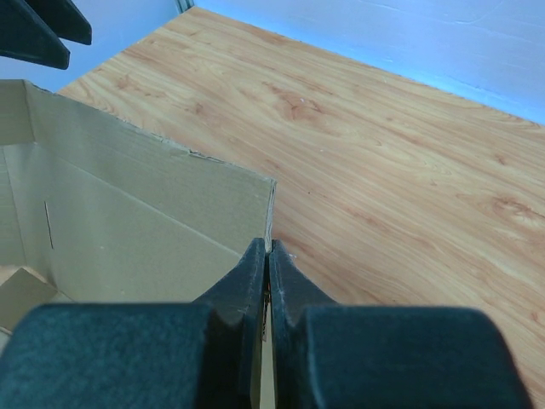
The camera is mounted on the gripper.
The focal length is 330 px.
whats closer to the camera the spot at pixel (71, 383) or the spot at pixel (335, 48)
a) the spot at pixel (335, 48)
b) the spot at pixel (71, 383)
b) the spot at pixel (71, 383)
I need to know if the spot at pixel (469, 95) is closer than 100 centimetres to the camera.
a) No
b) Yes
b) Yes
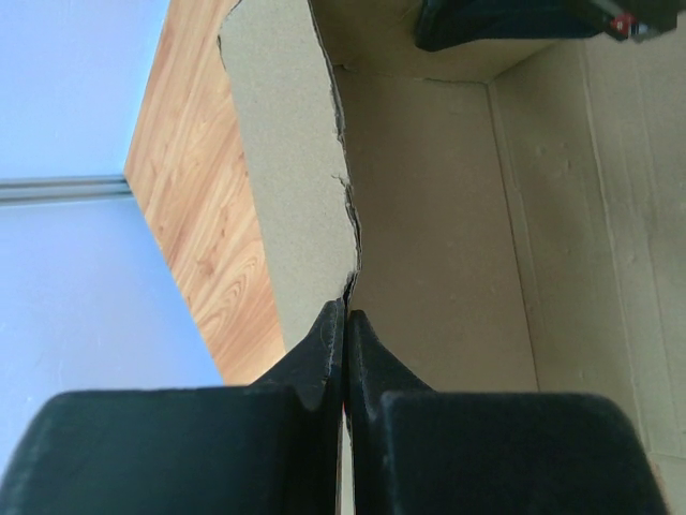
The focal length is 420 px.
whats closer to the camera the spot at pixel (11, 199) or the spot at pixel (448, 319)
a) the spot at pixel (448, 319)
b) the spot at pixel (11, 199)
a) the spot at pixel (448, 319)
I need to know if the spot at pixel (25, 280) is closer than 30 centimetres to the camera.
a) Yes
b) No
b) No
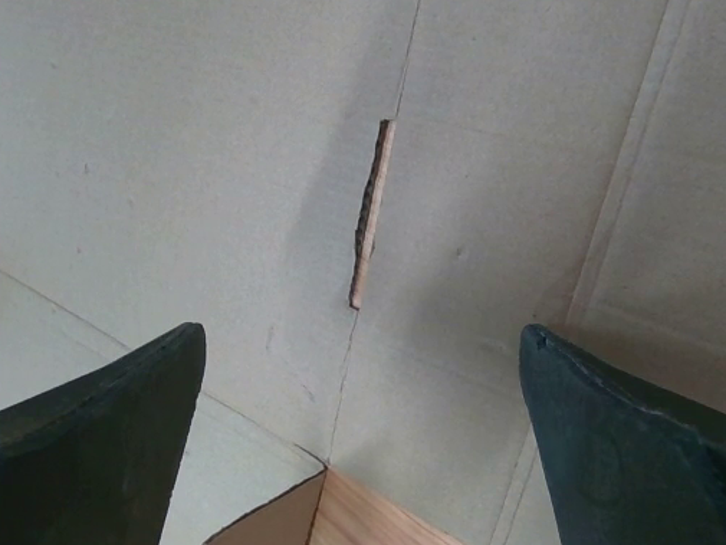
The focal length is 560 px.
whats closer to the camera the spot at pixel (167, 124) or the spot at pixel (62, 282)
a) the spot at pixel (167, 124)
b) the spot at pixel (62, 282)
a) the spot at pixel (167, 124)
I need to know if the spot at pixel (683, 282) is closer than 30 centimetres to the camera.
a) No
b) Yes
b) Yes
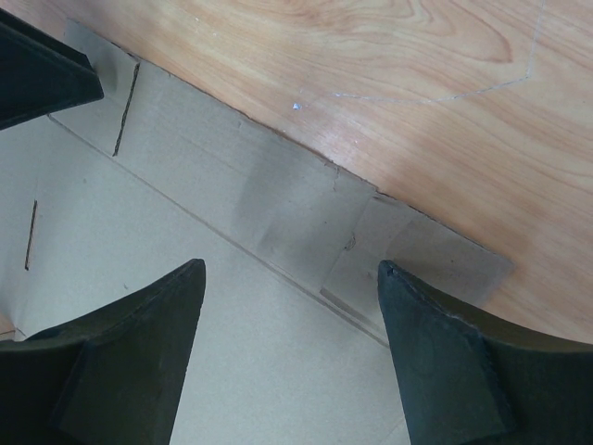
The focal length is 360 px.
whats closer to the camera the spot at pixel (523, 401) or the spot at pixel (258, 64)
a) the spot at pixel (523, 401)
b) the spot at pixel (258, 64)
a) the spot at pixel (523, 401)
I need to know if the spot at pixel (147, 425) is closer than 20 centimetres to the camera.
a) Yes
b) No
a) Yes
